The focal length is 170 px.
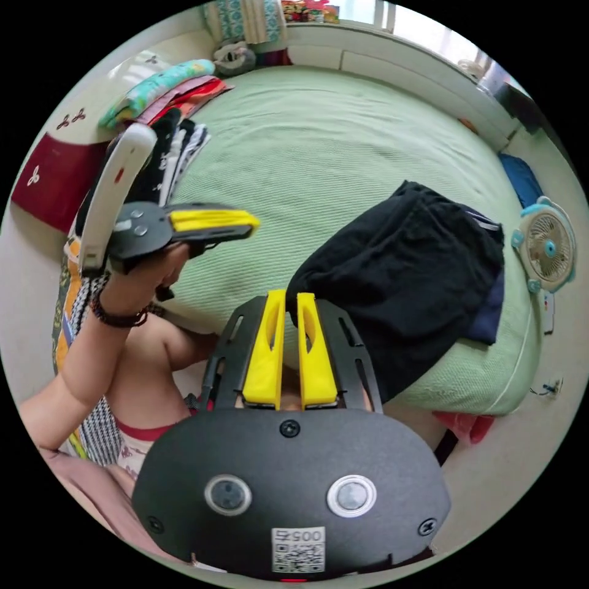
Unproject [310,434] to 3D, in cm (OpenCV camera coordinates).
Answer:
(0.4, 4.1, 4.3)

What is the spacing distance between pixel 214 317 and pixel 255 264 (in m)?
0.126

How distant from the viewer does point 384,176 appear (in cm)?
30.2

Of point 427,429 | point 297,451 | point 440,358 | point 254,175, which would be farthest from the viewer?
point 427,429

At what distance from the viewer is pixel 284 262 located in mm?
290

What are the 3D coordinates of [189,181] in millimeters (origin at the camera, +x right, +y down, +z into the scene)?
(-267, -292, 318)

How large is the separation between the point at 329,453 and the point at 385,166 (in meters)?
0.497

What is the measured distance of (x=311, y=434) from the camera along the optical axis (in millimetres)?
43

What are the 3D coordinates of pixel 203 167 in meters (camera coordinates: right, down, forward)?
(-0.237, -0.335, 0.321)

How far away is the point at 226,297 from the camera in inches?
11.61

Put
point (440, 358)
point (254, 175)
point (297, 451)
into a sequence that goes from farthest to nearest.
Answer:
point (254, 175) > point (440, 358) > point (297, 451)

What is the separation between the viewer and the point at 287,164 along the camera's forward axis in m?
0.316

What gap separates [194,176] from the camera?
0.319m

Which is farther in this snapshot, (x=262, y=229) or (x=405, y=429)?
(x=262, y=229)

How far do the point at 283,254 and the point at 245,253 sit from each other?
2.81 inches

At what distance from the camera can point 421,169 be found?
0.991ft

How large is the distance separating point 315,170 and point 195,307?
0.379 metres

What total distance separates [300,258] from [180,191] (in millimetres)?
357

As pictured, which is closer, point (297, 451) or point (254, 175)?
point (297, 451)

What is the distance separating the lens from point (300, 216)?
0.987ft

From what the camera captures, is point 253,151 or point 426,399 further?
point 253,151

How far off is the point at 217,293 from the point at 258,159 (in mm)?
324

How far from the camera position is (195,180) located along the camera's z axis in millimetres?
317
